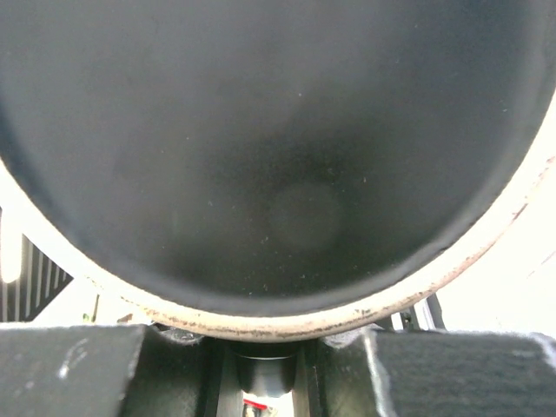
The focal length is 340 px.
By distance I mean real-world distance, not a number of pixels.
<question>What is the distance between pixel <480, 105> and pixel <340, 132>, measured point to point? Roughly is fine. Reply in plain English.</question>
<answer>About 1 in.</answer>
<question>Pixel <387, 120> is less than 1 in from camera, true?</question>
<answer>no</answer>
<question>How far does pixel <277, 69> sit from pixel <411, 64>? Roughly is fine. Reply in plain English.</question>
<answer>Estimated: 1 in.</answer>
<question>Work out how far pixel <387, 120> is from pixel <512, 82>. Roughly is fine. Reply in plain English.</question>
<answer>It's about 1 in.</answer>
